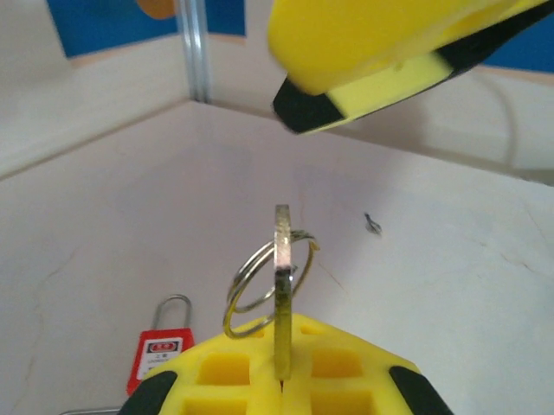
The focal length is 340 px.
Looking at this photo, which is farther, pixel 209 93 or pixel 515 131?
pixel 209 93

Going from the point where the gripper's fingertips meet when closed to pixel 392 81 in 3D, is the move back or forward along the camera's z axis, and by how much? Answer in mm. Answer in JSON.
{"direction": "forward", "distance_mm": 27}

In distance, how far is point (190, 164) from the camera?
0.510 m

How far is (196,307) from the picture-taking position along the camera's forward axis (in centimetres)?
30.2

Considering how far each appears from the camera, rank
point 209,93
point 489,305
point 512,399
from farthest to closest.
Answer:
1. point 209,93
2. point 489,305
3. point 512,399

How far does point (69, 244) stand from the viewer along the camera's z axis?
36.6 centimetres

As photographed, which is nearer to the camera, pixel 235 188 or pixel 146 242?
pixel 146 242

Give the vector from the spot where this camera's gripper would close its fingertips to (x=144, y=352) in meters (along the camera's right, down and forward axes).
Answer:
(-0.098, 0.071, 0.151)

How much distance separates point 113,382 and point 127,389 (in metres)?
0.030

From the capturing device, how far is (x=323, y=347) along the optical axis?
0.236ft

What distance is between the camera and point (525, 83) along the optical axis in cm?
49.0

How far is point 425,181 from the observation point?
0.477 metres

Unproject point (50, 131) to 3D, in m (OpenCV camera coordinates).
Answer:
(-0.352, -0.117, 0.523)

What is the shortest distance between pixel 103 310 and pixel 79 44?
1.454ft

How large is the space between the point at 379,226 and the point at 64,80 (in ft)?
1.685

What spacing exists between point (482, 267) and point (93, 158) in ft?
1.773

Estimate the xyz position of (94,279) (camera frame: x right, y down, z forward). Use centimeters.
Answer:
(-17.6, 7.0, 32.6)

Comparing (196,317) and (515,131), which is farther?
(515,131)

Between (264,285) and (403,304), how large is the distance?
12.8 cm

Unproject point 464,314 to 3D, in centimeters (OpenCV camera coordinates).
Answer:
(16.4, 9.4, 29.7)

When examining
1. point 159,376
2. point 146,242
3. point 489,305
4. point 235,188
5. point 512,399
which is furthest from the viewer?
point 235,188

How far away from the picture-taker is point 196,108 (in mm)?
697

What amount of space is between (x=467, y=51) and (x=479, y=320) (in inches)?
9.98

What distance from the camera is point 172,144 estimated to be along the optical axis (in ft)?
1.847

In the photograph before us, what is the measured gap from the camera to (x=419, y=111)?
1.903 feet

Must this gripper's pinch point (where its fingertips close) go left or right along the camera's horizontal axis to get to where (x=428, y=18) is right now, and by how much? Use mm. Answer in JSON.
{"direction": "right", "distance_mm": 19}

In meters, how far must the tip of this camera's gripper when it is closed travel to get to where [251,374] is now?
0.031
